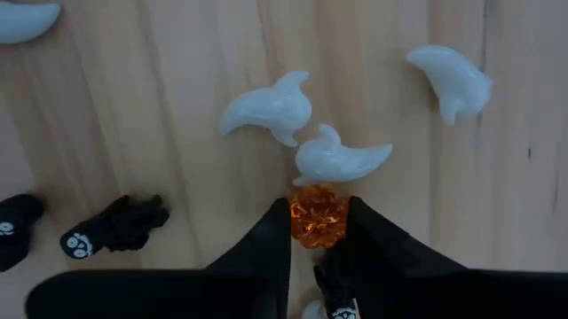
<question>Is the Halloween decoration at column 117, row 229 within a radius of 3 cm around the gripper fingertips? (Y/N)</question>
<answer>N</answer>
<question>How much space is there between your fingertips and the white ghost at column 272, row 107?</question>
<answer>About 4.2 cm</answer>
